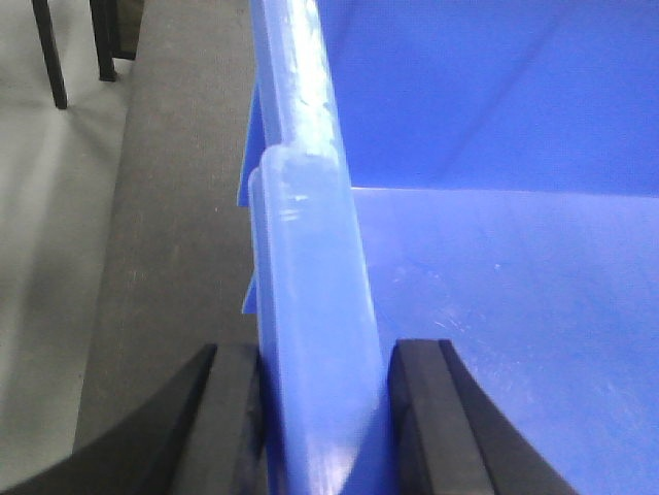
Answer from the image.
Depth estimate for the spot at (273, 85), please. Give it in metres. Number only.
0.119
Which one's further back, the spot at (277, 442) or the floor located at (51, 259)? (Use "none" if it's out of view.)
floor located at (51, 259)
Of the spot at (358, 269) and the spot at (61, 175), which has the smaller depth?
spot at (358, 269)
